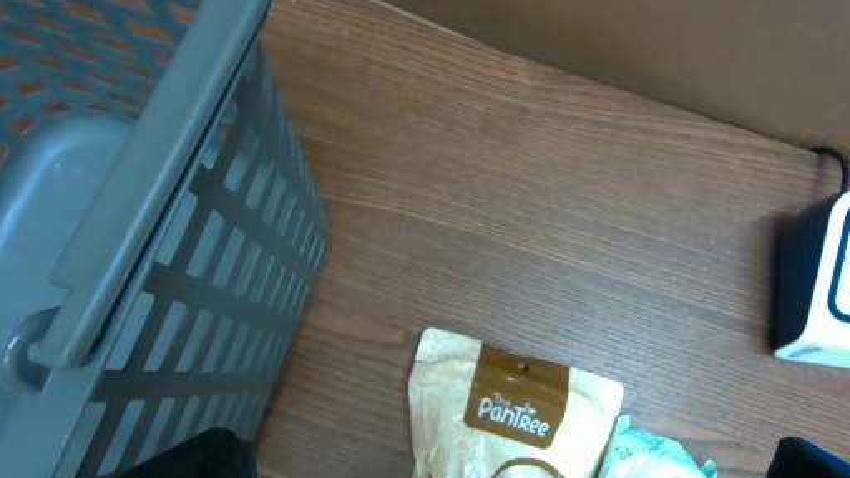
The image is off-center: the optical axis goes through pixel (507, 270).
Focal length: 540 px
Could you estimate how far the Pantree pouch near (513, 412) is from the gripper's fingertips in each direction? Please give signed x, y, z in centimeters, where the axes are x right, y down, z forward.
[0.6, 6.3, 27.3]
